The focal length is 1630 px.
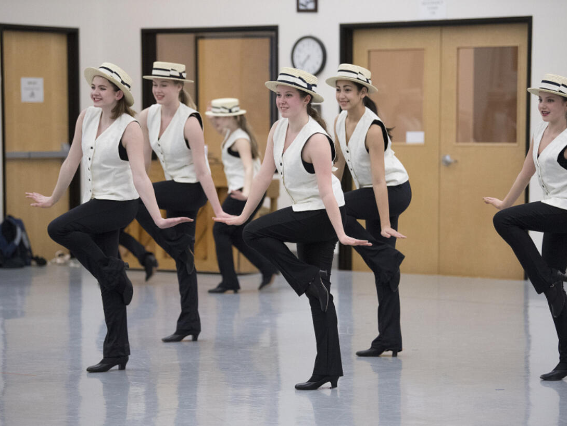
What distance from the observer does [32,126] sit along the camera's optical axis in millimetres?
16482

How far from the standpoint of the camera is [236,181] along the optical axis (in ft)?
43.6

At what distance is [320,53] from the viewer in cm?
1539

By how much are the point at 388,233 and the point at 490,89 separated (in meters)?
6.80

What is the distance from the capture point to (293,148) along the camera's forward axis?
7.34m

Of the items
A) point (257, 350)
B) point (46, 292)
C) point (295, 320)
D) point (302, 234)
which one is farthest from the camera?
point (46, 292)

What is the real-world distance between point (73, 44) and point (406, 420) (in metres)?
10.7

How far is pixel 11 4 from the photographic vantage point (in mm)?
15897

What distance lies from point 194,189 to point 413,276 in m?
5.93

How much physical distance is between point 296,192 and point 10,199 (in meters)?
9.33

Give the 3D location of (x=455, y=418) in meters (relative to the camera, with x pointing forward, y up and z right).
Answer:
(6.78, -0.86, 0.72)

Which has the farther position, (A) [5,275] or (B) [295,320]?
(A) [5,275]

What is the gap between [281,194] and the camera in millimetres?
16182

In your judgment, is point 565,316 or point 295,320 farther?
point 295,320

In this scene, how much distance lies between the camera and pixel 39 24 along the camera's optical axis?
16.3 metres

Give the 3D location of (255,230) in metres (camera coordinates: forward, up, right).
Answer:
(7.37, -0.08, -0.12)

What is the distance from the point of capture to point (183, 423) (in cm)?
667

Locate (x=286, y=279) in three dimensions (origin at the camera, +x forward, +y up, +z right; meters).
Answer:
(7.39, -0.30, 0.01)

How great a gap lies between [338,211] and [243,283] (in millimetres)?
7116

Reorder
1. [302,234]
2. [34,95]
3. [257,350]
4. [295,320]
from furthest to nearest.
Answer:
[34,95] → [295,320] → [257,350] → [302,234]

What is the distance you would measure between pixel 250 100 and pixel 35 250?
269cm

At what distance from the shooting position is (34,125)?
16.5m

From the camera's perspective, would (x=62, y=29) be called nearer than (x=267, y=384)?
No
